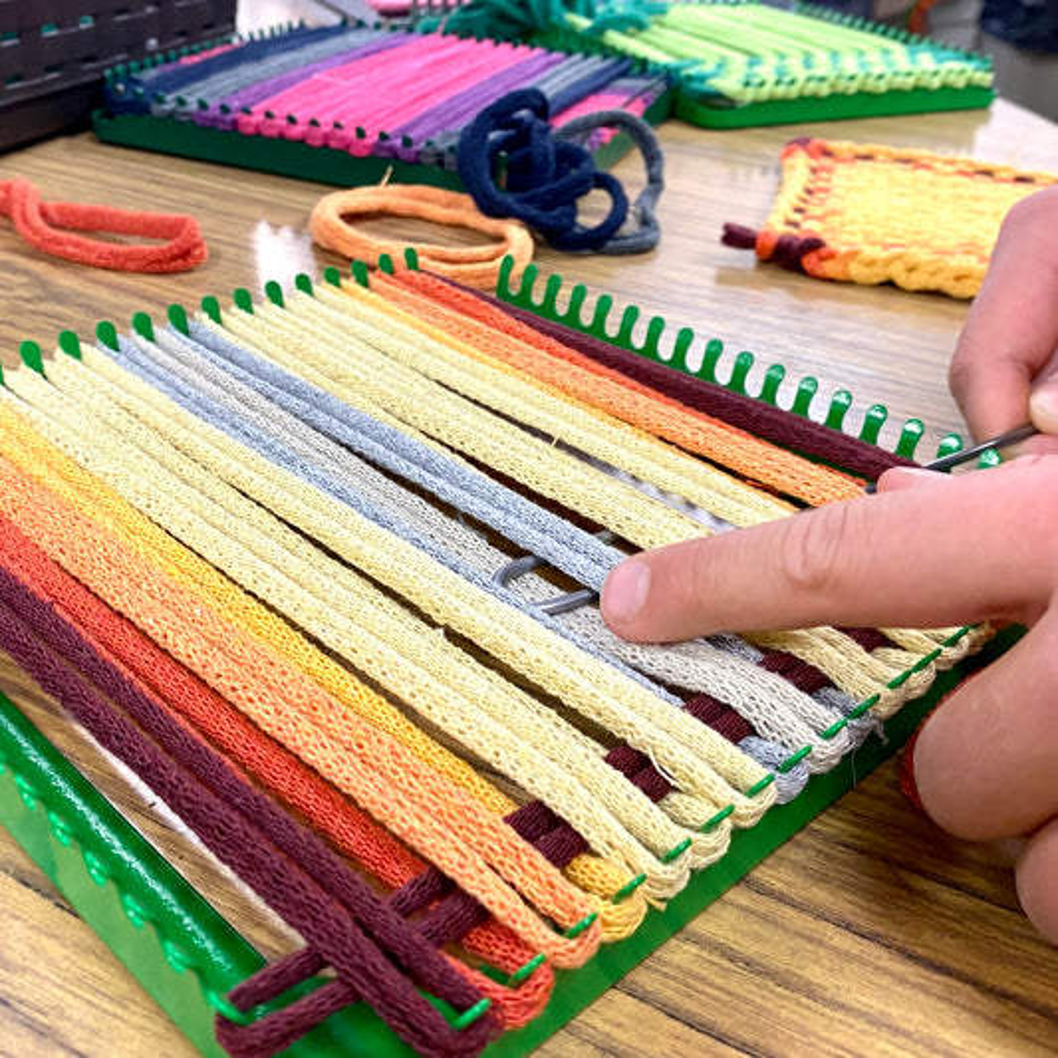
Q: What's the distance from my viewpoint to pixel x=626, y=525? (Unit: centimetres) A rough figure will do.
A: 36 centimetres.
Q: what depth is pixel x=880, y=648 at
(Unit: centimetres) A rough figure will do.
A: About 34 centimetres from the camera.
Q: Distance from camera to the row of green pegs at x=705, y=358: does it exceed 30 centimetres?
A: Yep
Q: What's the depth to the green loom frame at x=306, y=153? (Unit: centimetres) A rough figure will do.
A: Roughly 54 centimetres from the viewpoint.
